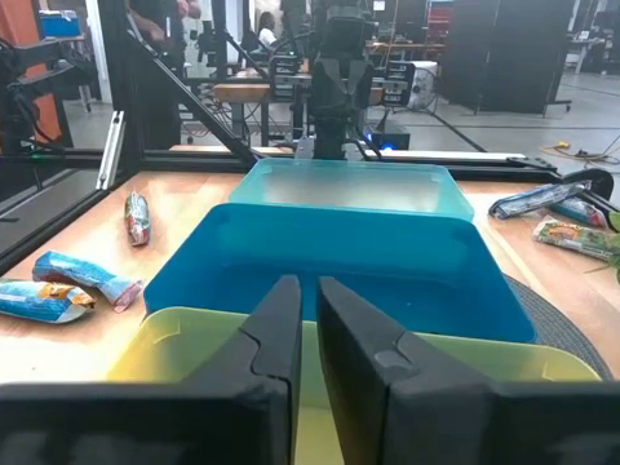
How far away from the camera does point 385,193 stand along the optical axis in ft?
1.59

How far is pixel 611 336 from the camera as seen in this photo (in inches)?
14.62

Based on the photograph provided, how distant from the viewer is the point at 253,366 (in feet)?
0.20

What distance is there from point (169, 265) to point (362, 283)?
0.653 feet

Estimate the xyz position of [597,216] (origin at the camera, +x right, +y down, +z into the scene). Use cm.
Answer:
(37.2, -2.1, 57.3)

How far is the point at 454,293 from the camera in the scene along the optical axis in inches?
16.34

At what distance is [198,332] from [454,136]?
15.587 feet

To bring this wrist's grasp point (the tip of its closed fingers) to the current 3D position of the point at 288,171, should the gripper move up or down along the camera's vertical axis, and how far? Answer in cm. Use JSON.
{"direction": "up", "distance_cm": 10.0}

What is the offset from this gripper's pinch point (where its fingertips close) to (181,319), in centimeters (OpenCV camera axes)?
(-8.3, 3.8, 15.1)

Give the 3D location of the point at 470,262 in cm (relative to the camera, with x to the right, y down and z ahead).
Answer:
(14.6, 2.8, 39.5)

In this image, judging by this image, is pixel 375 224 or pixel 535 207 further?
pixel 535 207

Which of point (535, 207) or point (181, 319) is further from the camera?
point (535, 207)

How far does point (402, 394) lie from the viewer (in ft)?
0.19

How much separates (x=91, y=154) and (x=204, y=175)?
0.24 m

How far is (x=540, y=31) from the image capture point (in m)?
5.10

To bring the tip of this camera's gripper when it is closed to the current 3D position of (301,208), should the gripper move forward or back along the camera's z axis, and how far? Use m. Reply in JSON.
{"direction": "forward", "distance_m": 0.314}

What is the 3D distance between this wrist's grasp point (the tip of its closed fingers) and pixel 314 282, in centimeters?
32.2

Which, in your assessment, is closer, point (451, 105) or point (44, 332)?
point (44, 332)

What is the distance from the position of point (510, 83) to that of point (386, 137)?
351.7cm

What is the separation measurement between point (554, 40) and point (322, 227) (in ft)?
19.46

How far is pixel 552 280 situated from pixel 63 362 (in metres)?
0.47

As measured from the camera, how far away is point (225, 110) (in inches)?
81.58

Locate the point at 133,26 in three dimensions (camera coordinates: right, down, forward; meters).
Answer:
(-0.291, -0.340, 0.655)

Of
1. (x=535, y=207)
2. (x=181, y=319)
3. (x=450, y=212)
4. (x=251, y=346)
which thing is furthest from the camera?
(x=535, y=207)

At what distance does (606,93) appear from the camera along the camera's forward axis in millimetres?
5505

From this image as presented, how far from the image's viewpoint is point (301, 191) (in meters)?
0.48

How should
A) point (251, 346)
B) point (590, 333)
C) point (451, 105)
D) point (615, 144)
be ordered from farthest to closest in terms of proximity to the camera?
1. point (451, 105)
2. point (615, 144)
3. point (590, 333)
4. point (251, 346)
